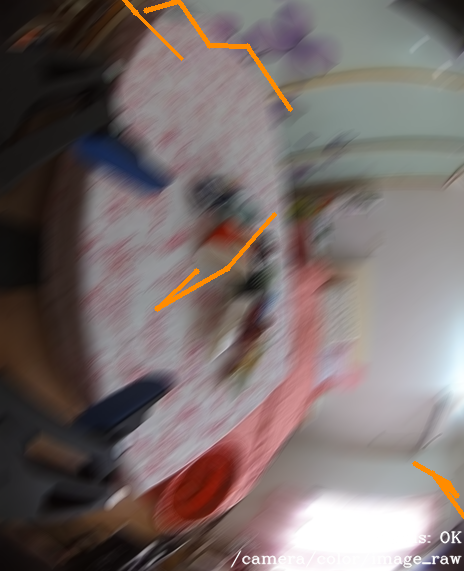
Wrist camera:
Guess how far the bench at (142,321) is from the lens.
About 25.1 cm from the camera.

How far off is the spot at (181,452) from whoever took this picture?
28.3 cm or so.

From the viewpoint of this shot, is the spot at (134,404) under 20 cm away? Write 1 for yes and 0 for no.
1

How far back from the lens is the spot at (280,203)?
The spot at (280,203) sits about 62.7 cm away.

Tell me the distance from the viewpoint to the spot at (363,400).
Maybe 217.2 cm.

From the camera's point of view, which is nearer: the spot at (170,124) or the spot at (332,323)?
The spot at (170,124) is closer to the camera.

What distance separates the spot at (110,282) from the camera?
That's 21.7 cm.

